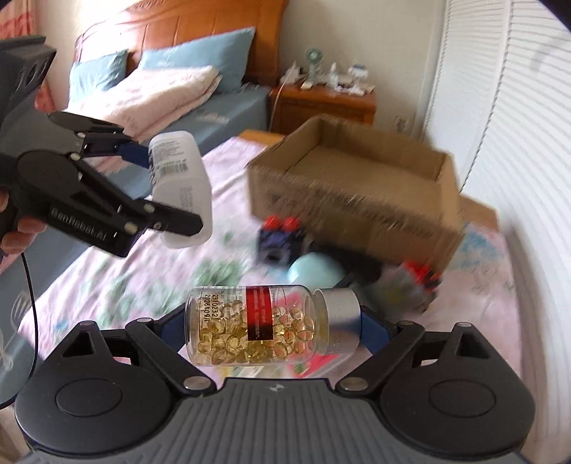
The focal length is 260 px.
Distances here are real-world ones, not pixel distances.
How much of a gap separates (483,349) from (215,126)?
91.4 centimetres

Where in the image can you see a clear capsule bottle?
[250, 327]

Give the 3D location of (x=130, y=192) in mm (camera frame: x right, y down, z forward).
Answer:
(-341, -119, 549)

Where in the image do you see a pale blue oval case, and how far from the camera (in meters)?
[314, 273], 0.259 meters

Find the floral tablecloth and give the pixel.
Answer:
(118, 286)

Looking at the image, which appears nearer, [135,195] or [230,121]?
[135,195]

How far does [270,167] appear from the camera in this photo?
348mm

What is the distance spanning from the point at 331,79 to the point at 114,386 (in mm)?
1421

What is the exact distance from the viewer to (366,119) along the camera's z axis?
103.5 cm

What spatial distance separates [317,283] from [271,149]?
0.19 m

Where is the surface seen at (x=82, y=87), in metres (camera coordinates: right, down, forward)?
(-1.438, -1.160, 1.321)

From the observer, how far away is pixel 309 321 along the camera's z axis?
11.6 cm

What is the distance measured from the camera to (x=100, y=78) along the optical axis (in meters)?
1.26

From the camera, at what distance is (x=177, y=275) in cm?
28.2

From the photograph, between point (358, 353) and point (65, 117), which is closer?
point (65, 117)

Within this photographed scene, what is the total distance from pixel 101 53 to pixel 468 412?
2.34 metres

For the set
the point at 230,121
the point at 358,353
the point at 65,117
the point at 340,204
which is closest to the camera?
the point at 65,117

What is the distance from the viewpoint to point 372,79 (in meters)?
1.21

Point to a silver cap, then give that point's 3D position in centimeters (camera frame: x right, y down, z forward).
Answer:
(337,311), at (2.9, 3.1, 11.8)

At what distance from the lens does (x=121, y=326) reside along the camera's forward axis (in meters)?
0.23

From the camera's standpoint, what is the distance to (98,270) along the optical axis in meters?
0.28
